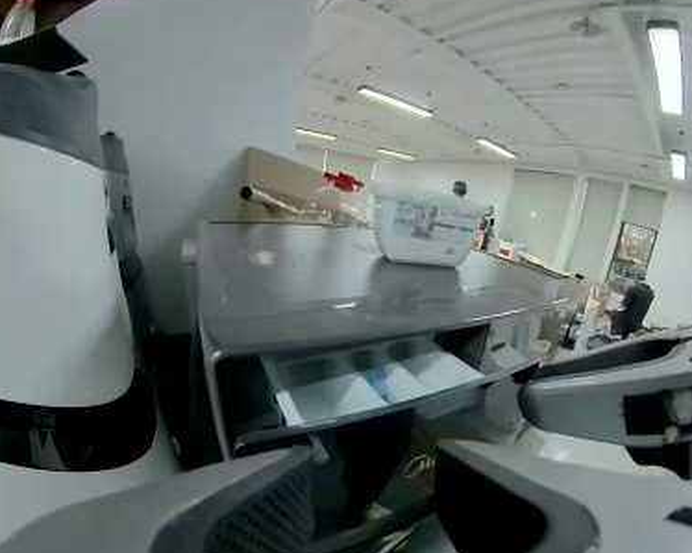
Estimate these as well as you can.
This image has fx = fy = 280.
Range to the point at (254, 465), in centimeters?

8 centimeters

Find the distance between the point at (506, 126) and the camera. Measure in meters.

3.68 meters

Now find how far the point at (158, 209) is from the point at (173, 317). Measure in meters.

0.56 meters

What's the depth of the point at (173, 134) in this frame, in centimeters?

115 centimeters

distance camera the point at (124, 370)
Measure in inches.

12 inches

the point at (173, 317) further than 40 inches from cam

Yes

